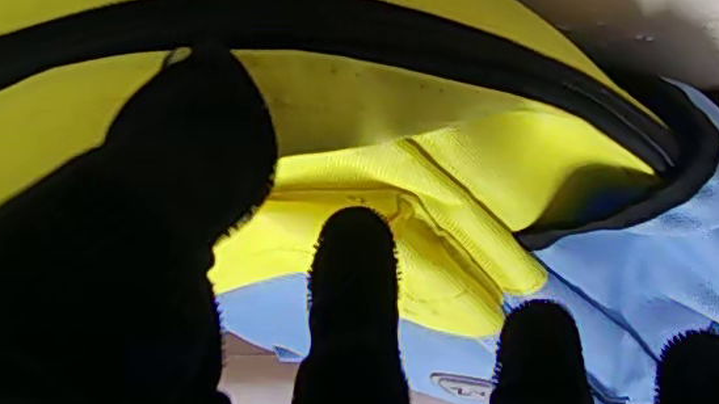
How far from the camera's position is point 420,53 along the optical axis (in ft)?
0.43

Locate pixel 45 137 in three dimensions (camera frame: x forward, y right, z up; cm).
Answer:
(12.7, -5.5, 1.2)

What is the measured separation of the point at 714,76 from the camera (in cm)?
23.0

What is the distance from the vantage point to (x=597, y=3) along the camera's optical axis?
0.20 m

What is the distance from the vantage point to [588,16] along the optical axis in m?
0.21

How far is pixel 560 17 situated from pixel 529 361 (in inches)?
4.44

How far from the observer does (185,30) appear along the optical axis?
11.9 centimetres

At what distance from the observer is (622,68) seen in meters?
0.23

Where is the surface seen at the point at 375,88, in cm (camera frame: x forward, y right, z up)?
(13.4, 0.3, 2.2)

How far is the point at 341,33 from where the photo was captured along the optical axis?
12.4cm

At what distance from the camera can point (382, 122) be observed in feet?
0.45

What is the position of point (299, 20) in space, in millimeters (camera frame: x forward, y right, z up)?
(121, -10, 31)

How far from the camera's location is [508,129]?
171 millimetres
